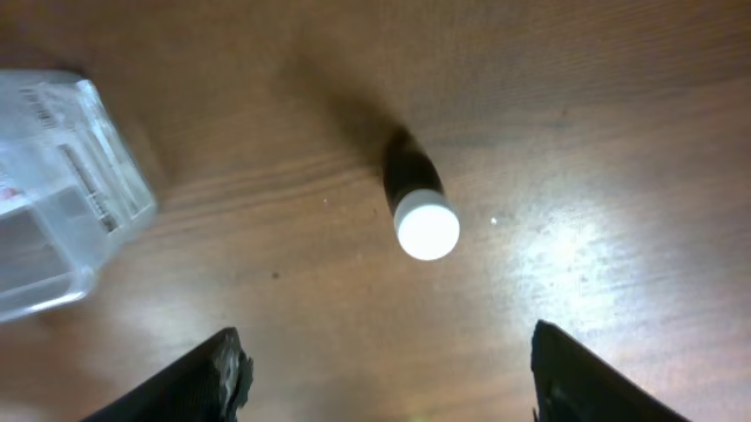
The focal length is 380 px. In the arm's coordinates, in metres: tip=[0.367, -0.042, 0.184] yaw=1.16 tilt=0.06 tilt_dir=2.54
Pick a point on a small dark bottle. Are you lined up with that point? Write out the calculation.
Small dark bottle: pixel (419, 210)
Spot straight below the gripper: (370, 160)
Error right in the image ≈ 0.023 m
Error up in the image ≈ 0.003 m
Image right, in the arm's axes = (cos(yaw), sin(yaw)) = (cos(1.16), sin(1.16)) = (0.399, 0.917)
Image up, in the arm's axes = (-sin(yaw), cos(yaw)) = (-0.917, 0.399)
Move = error right · image right + error up · image up = 0.023 · (0.399, 0.917) + 0.003 · (-0.917, 0.399) = (0.006, 0.022) m
New position = tip + move = (0.367, -0.042) + (0.006, 0.022) = (0.373, -0.020) m
Length of the move = √(0.006² + 0.022²) = 0.023 m
Lined up (within 0.02 m)? 0.023 ≥ 0.02, so no
